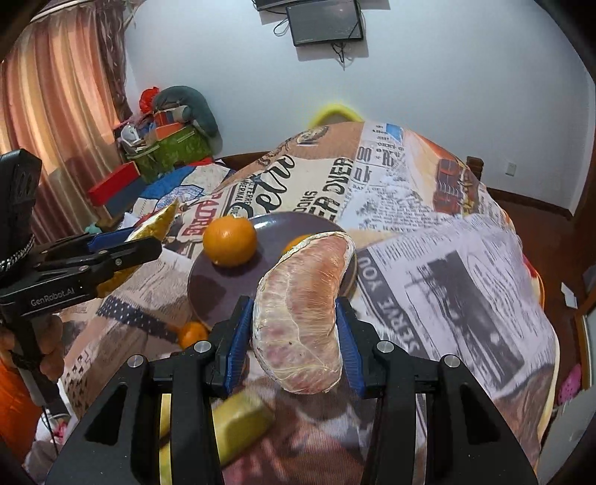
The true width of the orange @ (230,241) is 2.5 in.
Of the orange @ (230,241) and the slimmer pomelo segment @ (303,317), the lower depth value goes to the slimmer pomelo segment.
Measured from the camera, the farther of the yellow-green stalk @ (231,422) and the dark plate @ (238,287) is the dark plate.
